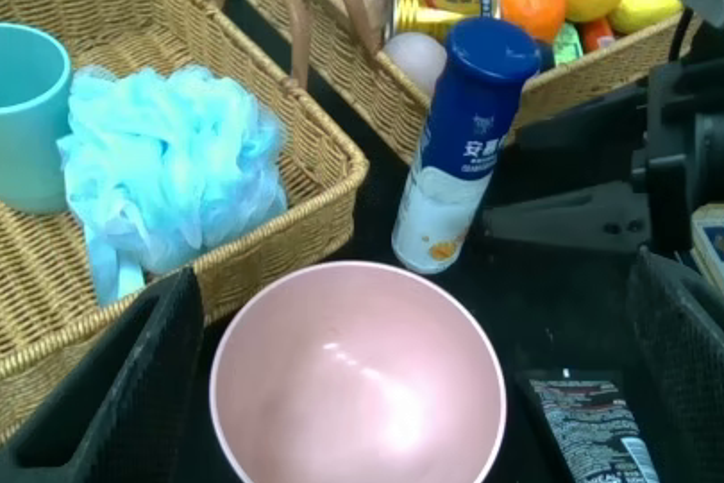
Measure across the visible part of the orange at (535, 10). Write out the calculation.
Physical size ≈ 5.6 cm
Edge pixels: (503, 10), (564, 10)
Size in pixels = 564 − 503 = 61 px
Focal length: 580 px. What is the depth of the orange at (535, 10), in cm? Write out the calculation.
Distance = focal length × physical size / size in pixels = 580 × 5.6 / 61 = 53.2 cm
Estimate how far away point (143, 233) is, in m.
0.306
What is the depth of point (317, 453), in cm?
32.8
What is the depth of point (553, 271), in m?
0.435
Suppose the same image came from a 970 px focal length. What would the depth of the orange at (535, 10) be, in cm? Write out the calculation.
Distance = focal length × physical size / size in pixels = 970 × 5.6 / 61 = 89.0 cm
